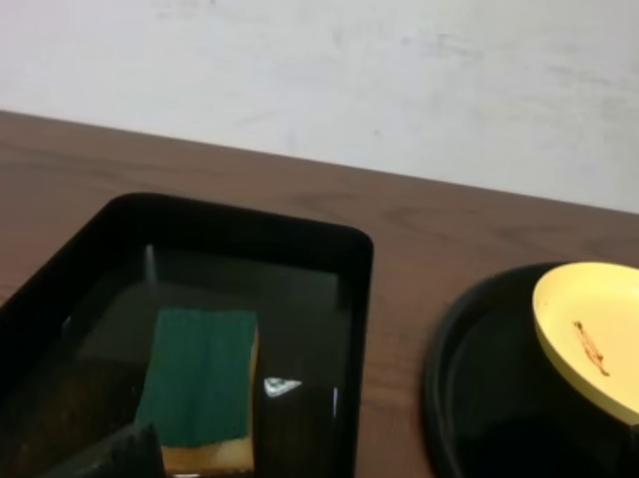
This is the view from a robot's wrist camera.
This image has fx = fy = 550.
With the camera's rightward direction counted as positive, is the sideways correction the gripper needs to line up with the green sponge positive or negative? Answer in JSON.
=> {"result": "negative"}
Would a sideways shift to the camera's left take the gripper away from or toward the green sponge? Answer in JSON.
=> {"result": "toward"}
